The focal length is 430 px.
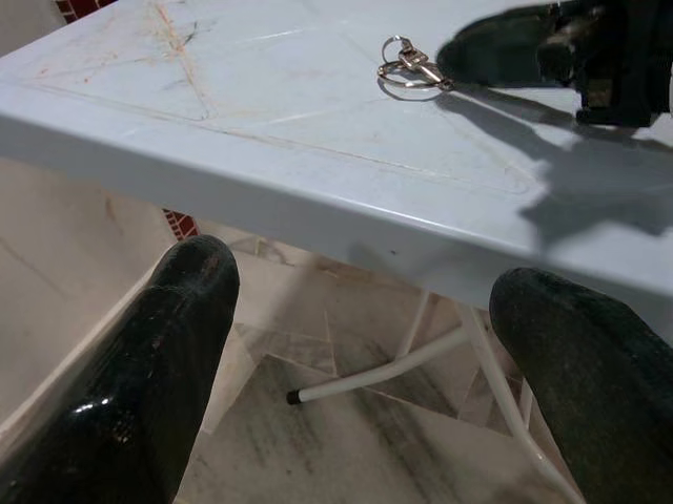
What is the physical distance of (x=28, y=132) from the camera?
25.7cm

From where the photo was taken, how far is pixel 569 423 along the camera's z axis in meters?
0.074

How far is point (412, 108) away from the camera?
23.1cm

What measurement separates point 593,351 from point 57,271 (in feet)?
3.036

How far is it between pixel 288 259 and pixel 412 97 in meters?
0.860

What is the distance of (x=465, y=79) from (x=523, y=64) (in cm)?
4.1

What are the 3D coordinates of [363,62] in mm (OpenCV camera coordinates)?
(15, -117, 268)

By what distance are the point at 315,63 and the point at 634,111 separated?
180 millimetres

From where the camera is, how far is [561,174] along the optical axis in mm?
187

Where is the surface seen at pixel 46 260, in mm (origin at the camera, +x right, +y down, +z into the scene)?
(-535, 26, 776)

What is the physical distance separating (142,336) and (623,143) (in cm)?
22.1

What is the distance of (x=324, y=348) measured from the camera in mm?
916

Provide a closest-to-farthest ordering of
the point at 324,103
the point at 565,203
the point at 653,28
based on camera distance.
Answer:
the point at 653,28, the point at 565,203, the point at 324,103

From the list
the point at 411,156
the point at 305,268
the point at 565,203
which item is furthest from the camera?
the point at 305,268

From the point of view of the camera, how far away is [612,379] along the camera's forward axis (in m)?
0.064

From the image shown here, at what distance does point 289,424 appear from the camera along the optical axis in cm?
82.8

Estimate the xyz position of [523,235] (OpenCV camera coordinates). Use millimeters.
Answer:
(72, -4, 166)

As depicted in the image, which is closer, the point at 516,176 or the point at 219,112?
the point at 516,176

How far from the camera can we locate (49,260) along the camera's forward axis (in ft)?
2.563

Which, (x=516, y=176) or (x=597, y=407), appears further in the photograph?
(x=516, y=176)

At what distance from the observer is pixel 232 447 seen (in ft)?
2.653

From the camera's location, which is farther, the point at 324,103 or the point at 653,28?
the point at 324,103

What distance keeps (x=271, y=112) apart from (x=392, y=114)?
0.219ft
